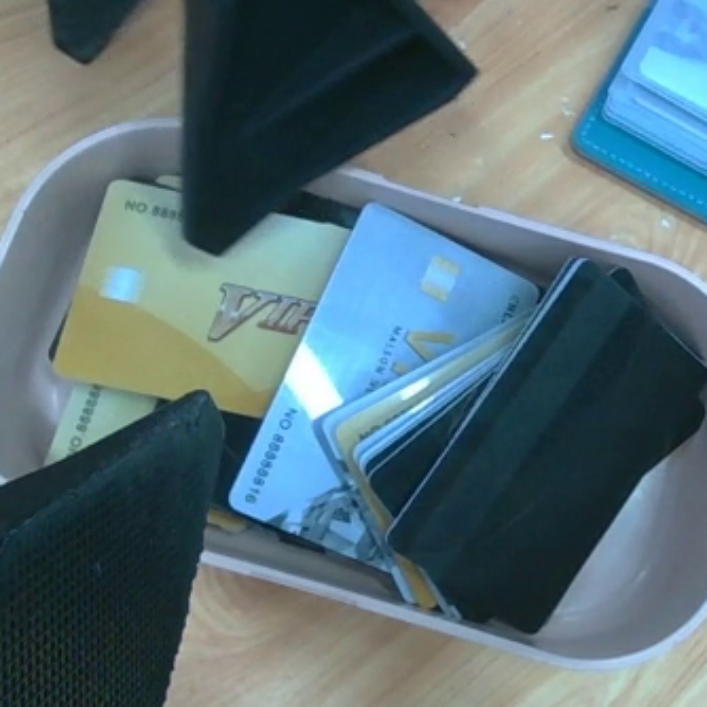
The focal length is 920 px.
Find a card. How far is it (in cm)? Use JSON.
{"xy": [185, 322], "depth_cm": 23.4}
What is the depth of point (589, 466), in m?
0.228
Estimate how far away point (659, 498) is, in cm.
25.3
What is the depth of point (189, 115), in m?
0.195
